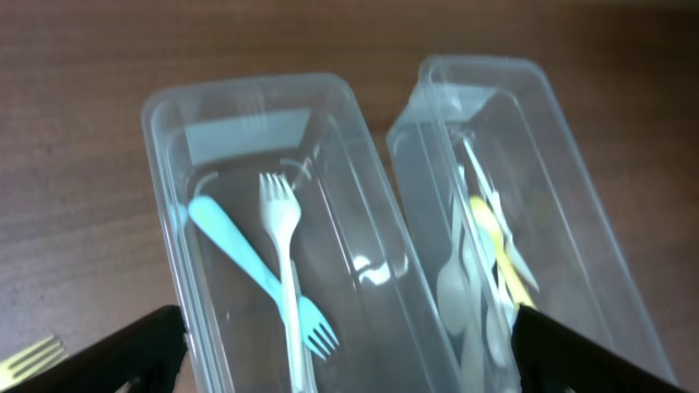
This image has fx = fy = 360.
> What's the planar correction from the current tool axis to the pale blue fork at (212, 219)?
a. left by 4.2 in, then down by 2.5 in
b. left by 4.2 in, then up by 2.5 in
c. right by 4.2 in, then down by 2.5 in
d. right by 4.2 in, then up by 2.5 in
a. left by 4.2 in, then down by 2.5 in
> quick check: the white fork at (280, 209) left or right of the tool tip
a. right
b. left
b. left
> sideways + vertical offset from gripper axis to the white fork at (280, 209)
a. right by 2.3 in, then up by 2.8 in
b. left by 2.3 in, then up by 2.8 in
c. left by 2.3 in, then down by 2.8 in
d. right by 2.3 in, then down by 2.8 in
c. left by 2.3 in, then down by 2.8 in
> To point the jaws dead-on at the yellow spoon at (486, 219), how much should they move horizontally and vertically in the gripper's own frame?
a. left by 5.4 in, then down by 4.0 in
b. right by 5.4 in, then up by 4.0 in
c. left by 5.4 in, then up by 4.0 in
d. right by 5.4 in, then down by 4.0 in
d. right by 5.4 in, then down by 4.0 in
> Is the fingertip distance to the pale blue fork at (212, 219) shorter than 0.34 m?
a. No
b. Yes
b. Yes
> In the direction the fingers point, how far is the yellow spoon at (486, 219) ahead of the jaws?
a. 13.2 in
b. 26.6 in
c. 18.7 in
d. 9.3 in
d. 9.3 in
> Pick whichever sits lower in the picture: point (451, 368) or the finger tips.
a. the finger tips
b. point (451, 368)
b. point (451, 368)
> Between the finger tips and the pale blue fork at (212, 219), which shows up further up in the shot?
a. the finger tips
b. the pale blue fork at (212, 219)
b. the pale blue fork at (212, 219)
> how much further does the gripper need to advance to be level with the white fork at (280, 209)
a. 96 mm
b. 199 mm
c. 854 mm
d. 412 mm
b. 199 mm
